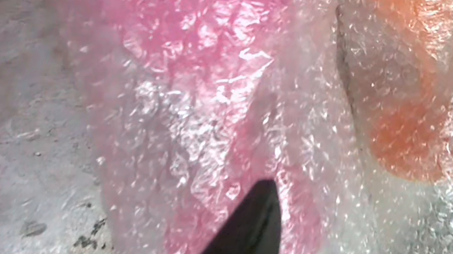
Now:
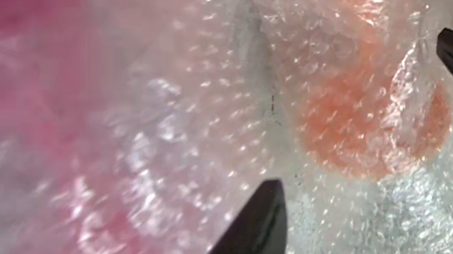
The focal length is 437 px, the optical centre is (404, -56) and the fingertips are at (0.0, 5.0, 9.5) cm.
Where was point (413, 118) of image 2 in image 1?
out of view
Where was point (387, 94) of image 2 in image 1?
[445, 111]
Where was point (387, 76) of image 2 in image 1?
[446, 97]
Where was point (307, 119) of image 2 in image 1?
[379, 132]
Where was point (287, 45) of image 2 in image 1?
[365, 73]
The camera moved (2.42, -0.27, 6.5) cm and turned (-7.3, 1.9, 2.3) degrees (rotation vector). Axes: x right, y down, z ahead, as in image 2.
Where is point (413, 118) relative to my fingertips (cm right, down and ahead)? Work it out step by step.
In image 1: out of view, so can't triangulate
Depth ≈ 17.8 cm
Right of the camera ≈ 0.4 cm
Down from the camera ≈ 6.6 cm
Offset = (right, down, depth) - fingertips = (0.4, 6.6, 17.8) - (0.0, 5.0, 9.5) = (0.4, 1.6, 8.3) cm
Between the fingers? no
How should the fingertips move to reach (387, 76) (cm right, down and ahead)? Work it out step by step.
In image 1: (446, 97)
Lens distortion: small
Corrected for the turn = (446, 97) rotated by (7.3, -1.9, -2.3) degrees = (435, 35)
Disparity in x = 435 - 387 = 48 px
Pixels from centre = 435 - 404 = 31 px
Depth = (focal length · move right - pixels from centre · move ahead) / disparity = (437 · 2.42 - 31 · 6.5) / 48 = (1057.54 - 201.5) / 48 = 856.04 / 48 = 17.8 cm
Right of the camera ≈ -0.7 cm
Down from the camera ≈ 5.1 cm
Offset = (right, down, depth) - fingertips = (-0.7, 5.1, 17.8) - (0.0, 5.0, 9.5) = (-0.7, 0.1, 8.3) cm
Between the fingers? no
